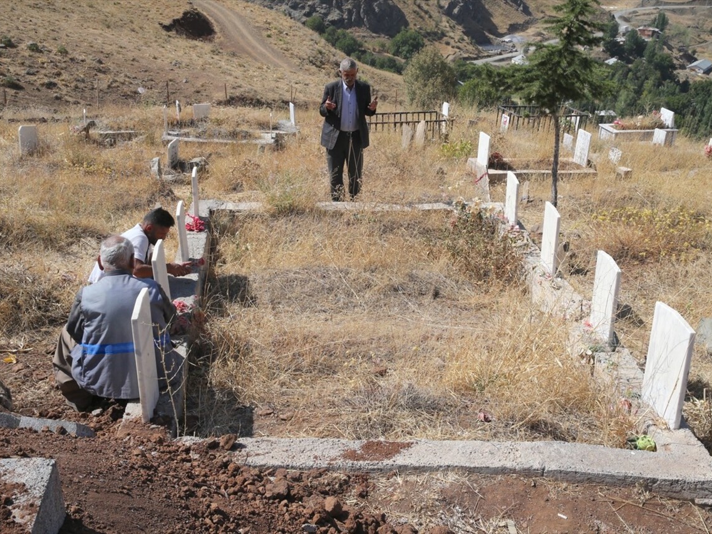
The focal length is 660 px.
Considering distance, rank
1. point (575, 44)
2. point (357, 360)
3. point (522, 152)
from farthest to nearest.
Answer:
point (522, 152), point (575, 44), point (357, 360)

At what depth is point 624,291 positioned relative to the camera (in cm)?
635

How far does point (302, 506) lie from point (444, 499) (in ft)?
2.38

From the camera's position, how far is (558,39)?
8.21 m

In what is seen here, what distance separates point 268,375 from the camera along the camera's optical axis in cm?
458

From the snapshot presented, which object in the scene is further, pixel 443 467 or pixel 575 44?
pixel 575 44

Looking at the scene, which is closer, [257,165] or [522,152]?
[257,165]

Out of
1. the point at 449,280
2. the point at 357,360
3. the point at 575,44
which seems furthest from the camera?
the point at 575,44

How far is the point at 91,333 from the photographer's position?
3868mm

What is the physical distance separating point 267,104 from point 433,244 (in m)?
21.2

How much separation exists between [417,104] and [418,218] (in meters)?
12.5

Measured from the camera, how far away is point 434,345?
5.03 m

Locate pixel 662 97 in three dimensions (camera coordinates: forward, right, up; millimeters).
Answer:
(50712, 23780, 13128)

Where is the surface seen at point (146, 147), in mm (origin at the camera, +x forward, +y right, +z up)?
(12203, -3864, 2204)

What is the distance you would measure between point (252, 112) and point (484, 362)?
14.5m

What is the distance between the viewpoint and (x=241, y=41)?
153ft

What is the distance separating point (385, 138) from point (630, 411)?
9.17 metres

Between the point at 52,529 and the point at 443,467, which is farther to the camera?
the point at 443,467

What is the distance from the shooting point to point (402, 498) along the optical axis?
129 inches

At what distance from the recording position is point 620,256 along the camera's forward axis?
7.09 meters

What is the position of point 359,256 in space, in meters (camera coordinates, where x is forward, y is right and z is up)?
(6.61, 0.04, 0.11)

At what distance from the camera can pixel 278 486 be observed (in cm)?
311

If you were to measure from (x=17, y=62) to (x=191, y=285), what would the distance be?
78.1ft
